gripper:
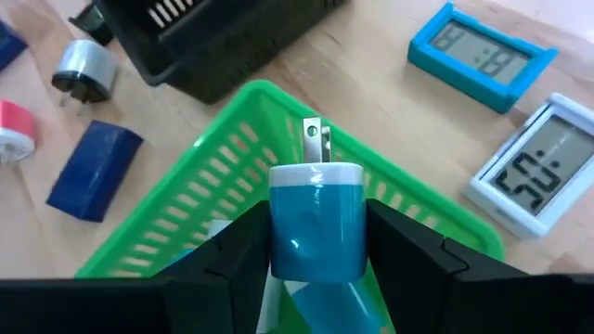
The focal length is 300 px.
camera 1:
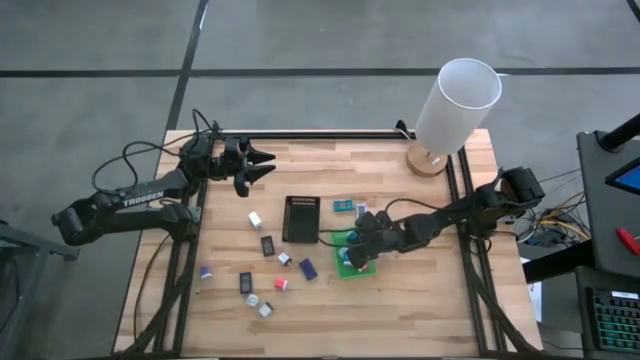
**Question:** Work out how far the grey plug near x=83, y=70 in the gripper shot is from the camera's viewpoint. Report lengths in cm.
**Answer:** 21

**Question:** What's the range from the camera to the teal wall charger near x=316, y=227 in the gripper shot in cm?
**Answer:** 9

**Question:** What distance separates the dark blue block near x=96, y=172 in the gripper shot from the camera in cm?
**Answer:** 19

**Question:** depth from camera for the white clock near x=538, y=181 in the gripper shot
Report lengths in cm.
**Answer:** 13

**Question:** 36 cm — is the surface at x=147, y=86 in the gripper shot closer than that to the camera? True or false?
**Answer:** True.

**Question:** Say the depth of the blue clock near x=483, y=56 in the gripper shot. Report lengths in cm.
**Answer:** 16

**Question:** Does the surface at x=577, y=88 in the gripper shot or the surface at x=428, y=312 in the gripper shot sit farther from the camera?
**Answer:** surface at x=577, y=88 in the gripper shot

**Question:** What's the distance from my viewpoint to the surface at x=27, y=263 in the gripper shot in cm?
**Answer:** 20

